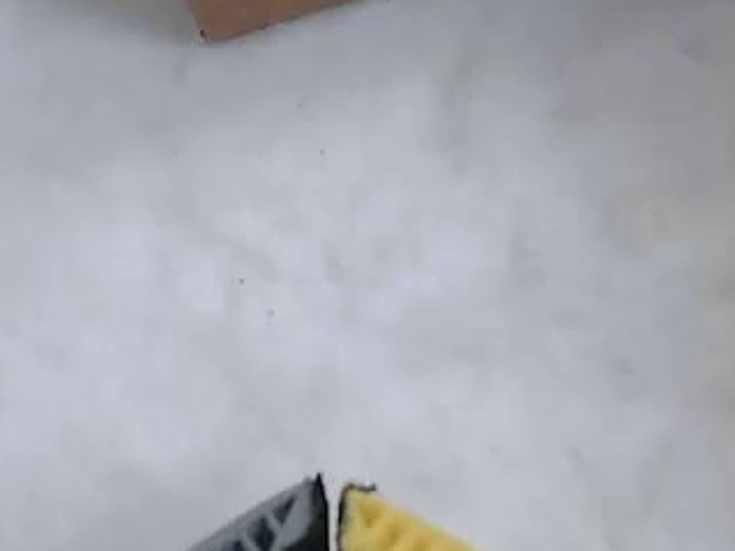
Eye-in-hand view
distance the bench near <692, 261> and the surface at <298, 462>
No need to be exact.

approximately 3 inches

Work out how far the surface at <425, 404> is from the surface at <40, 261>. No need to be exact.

approximately 3 inches

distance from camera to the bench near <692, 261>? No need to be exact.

approximately 7 inches

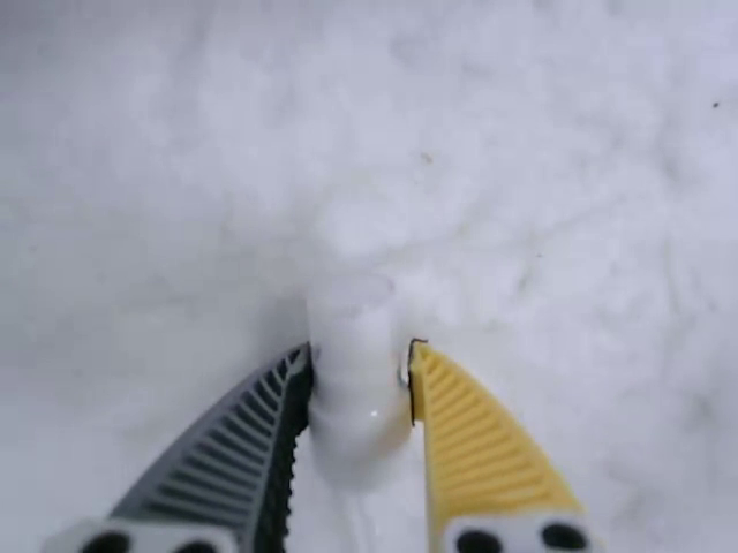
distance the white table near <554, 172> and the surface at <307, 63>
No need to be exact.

approximately 3 inches

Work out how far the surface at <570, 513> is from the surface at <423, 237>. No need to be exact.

approximately 3 inches

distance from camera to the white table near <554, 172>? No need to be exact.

approximately 5 inches

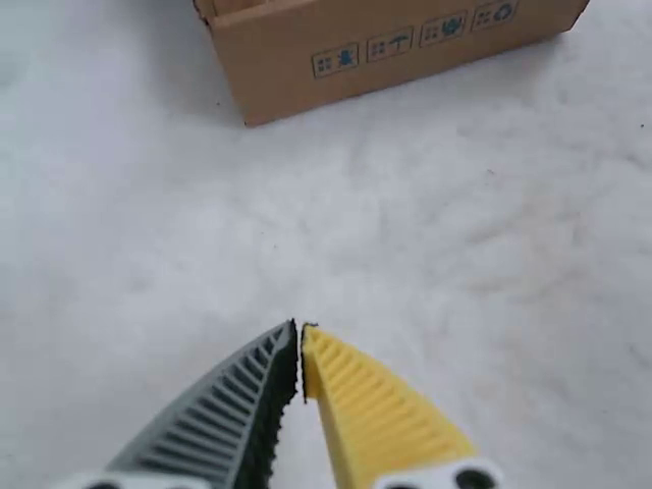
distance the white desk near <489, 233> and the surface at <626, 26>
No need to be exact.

approximately 5 inches

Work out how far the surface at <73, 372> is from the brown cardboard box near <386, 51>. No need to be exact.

approximately 7 inches

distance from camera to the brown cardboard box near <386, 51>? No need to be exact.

approximately 8 inches

